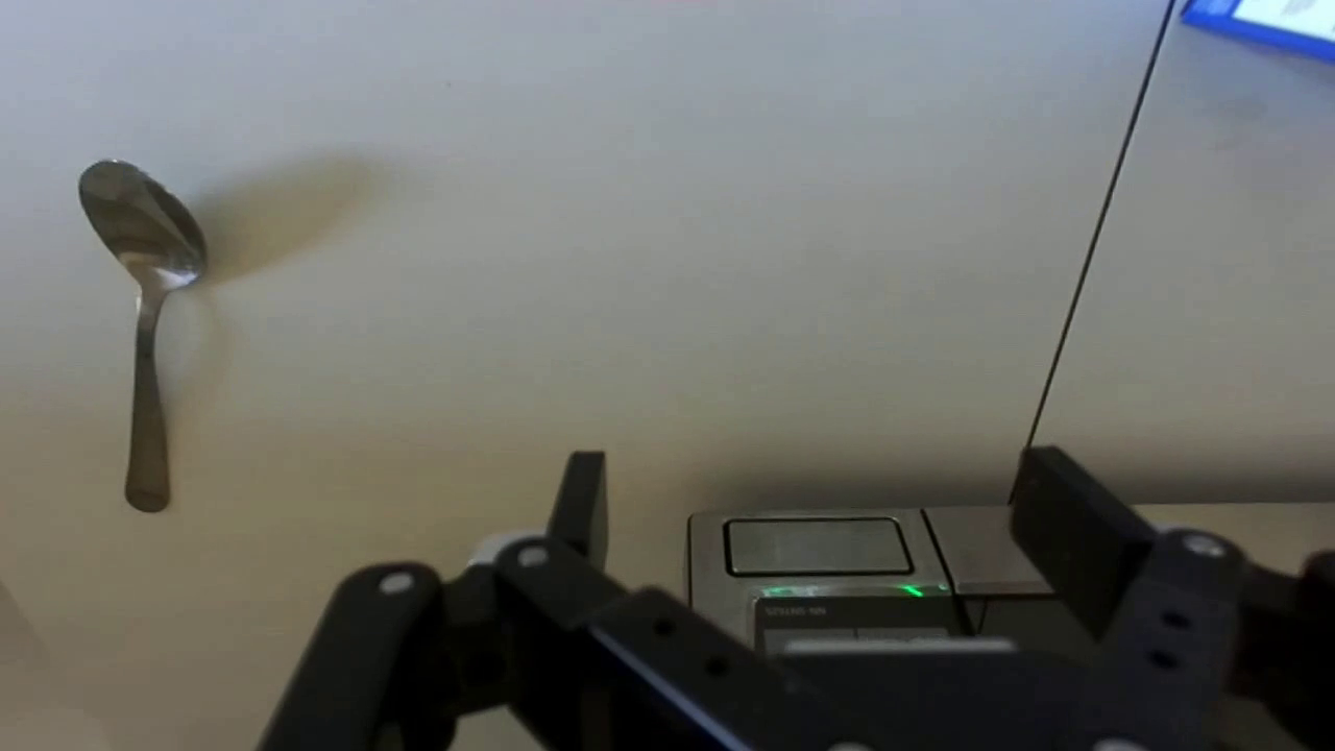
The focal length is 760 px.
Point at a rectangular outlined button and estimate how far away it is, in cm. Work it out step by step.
Pixel: (818, 549)
Opposite edges: (725, 548), (905, 545)
Apparent size = √((905 - 725)² + (548 - 545)²) = 180 px
Physical size ≈ 6.5 cm
Depth = focal length × physical size / apparent size = 760 × 6.5 / 180 = 27.4 cm
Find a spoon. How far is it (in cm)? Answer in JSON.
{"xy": [147, 345], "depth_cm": 28.7}
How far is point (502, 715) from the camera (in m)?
0.407
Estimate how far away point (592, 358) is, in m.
0.285
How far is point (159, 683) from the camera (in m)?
0.401
